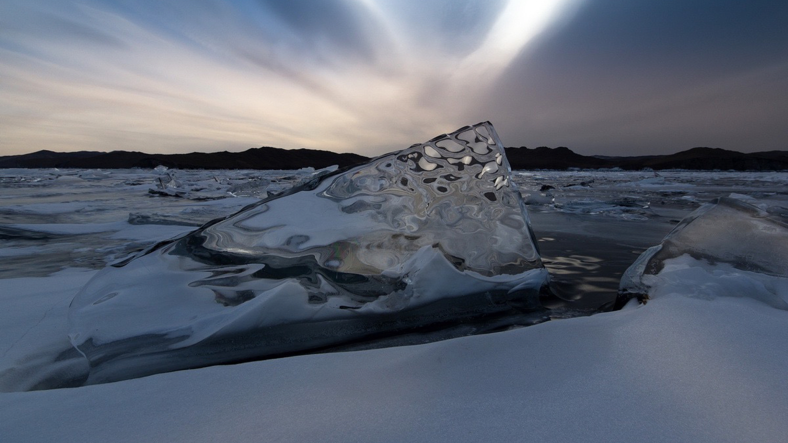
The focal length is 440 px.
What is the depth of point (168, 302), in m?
0.893
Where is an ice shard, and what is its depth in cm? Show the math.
Pixel: (325, 264)
Opposite edges: (69, 335), (522, 209)
Size in pixels = √((522 - 69)² + (335 - 209)²) = 470 px
Actual size ≈ 110.0 cm
Distance = focal length · actual size / size in pixels = 440 · 110.0 / 470 = 103.0 cm
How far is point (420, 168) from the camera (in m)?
1.221
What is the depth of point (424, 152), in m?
1.248
